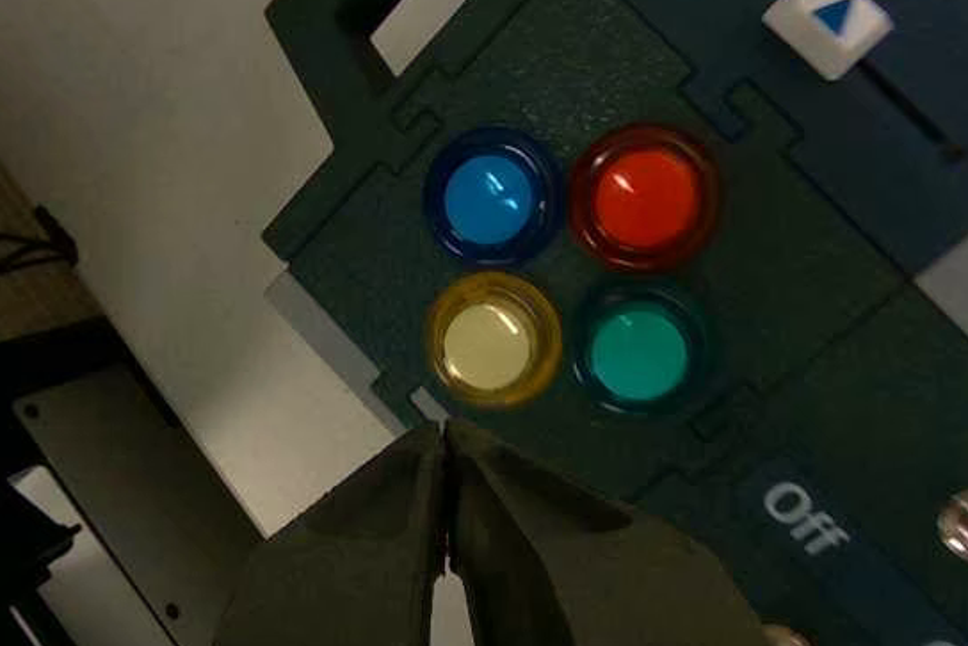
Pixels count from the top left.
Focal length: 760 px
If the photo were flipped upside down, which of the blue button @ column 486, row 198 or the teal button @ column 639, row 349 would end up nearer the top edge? the teal button
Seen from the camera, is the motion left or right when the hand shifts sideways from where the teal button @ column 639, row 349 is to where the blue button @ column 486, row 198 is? left
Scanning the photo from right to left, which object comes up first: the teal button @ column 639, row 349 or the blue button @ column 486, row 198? the teal button
